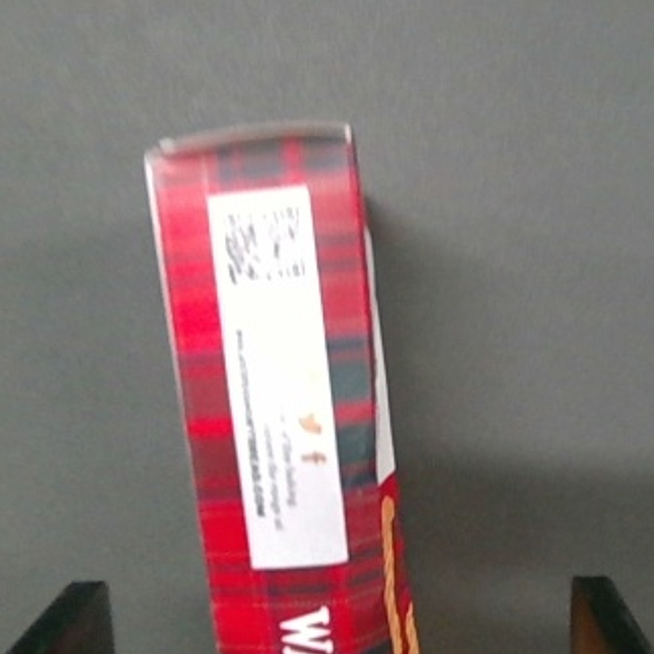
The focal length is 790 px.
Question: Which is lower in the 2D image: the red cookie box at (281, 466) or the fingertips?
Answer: the fingertips

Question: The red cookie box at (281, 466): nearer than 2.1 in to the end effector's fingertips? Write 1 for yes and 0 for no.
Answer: 1

